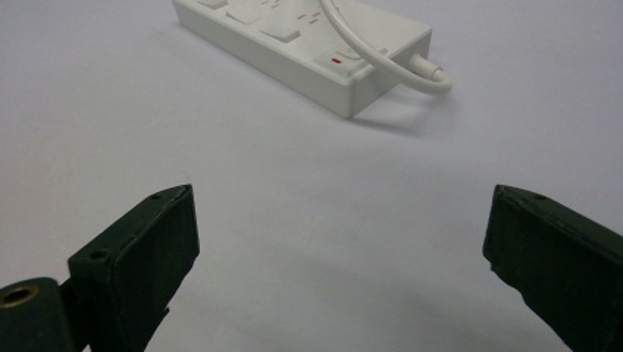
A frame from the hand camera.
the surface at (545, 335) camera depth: 0.112 meters
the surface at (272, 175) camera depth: 0.171 meters
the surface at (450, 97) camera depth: 0.200 meters
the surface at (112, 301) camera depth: 0.059 meters
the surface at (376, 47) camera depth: 0.195 meters
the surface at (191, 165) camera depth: 0.181 meters
